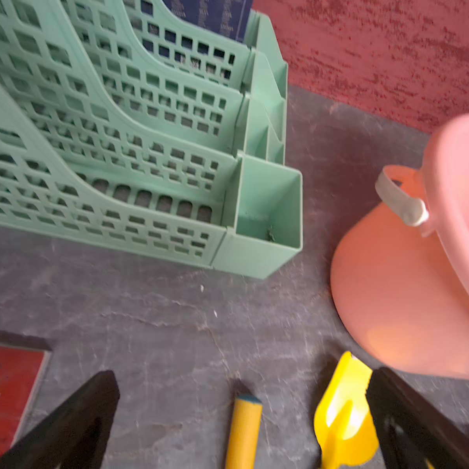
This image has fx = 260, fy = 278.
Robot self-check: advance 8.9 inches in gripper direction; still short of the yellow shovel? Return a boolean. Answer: False
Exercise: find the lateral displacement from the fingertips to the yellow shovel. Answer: Right 4.0 inches.
